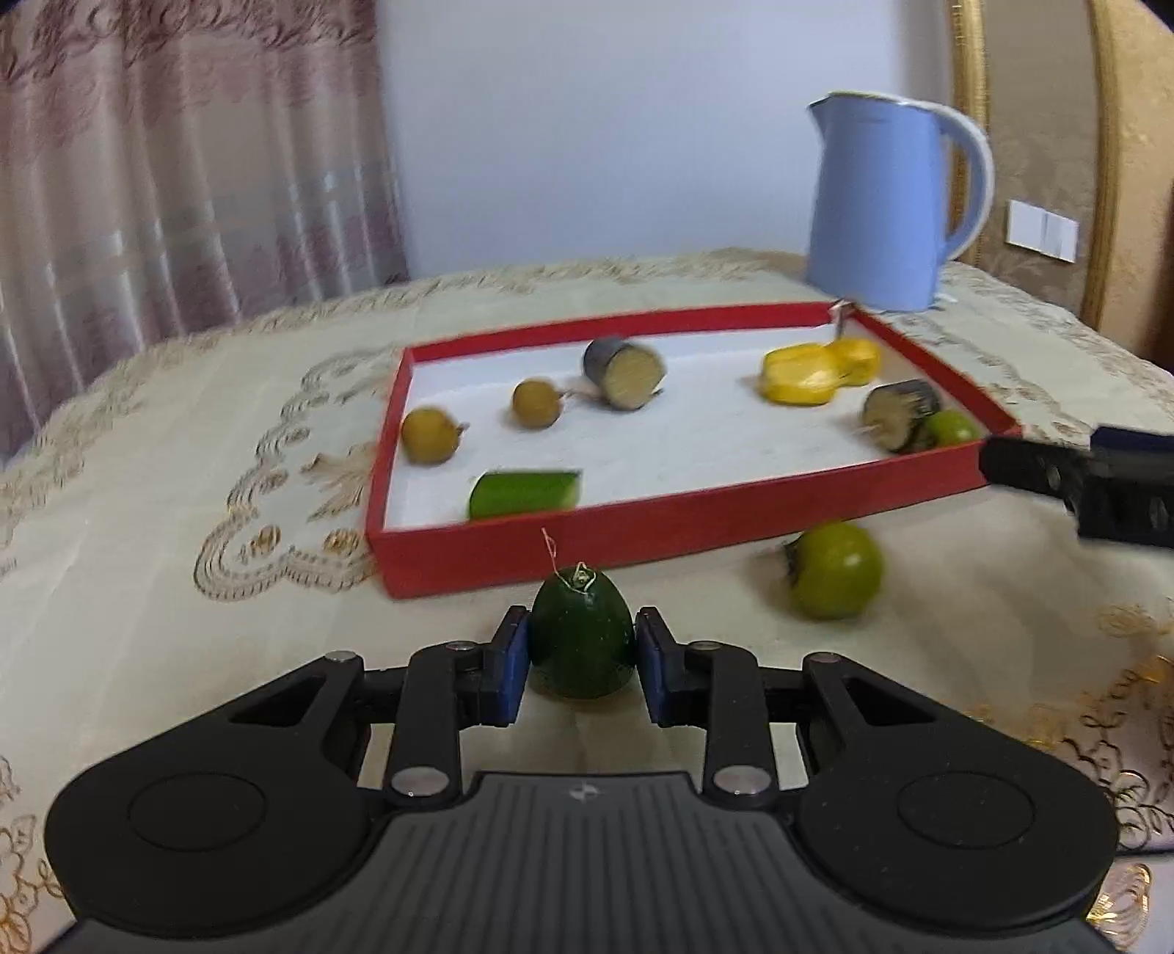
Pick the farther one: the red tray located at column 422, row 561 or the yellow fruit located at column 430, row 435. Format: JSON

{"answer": "yellow fruit"}

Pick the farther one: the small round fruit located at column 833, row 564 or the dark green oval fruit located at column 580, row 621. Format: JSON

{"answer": "small round fruit"}

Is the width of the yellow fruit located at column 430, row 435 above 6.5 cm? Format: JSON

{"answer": false}

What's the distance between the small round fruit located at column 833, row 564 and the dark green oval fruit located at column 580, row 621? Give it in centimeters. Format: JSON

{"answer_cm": 9.5}

